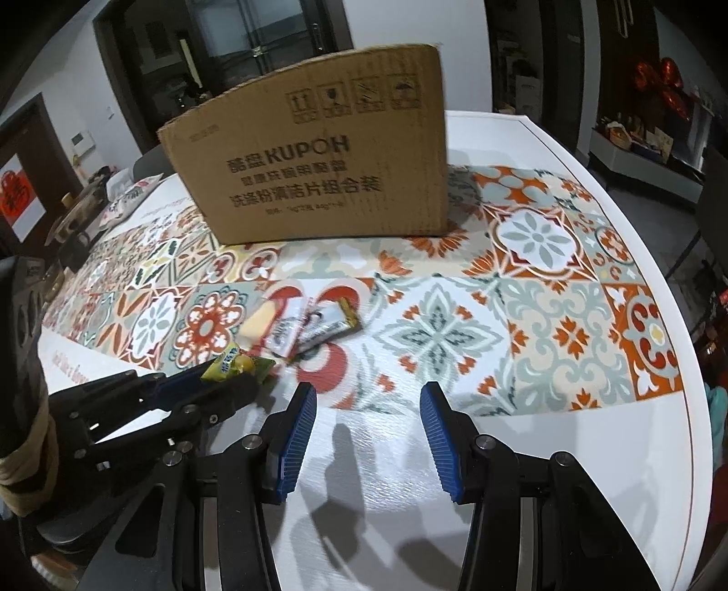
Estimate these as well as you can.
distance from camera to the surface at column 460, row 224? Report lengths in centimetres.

23 cm.

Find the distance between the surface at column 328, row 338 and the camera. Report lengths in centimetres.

18 cm.

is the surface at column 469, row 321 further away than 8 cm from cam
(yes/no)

Yes.

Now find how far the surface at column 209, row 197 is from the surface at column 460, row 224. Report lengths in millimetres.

229 mm.

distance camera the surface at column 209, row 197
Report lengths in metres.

0.21 m.

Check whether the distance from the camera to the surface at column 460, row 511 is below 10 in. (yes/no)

Yes.

